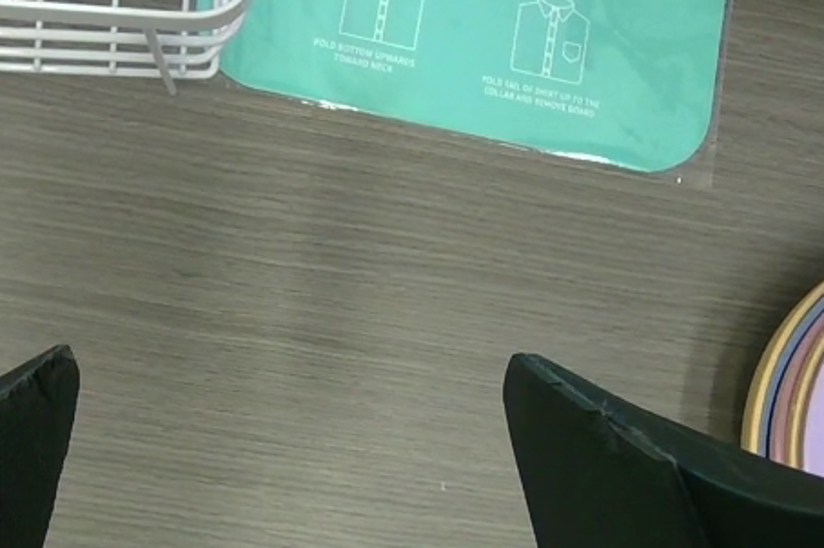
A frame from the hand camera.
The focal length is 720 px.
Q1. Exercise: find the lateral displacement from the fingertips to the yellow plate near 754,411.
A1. 0.194 metres to the right.

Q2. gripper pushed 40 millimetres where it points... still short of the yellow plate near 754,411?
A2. Yes.

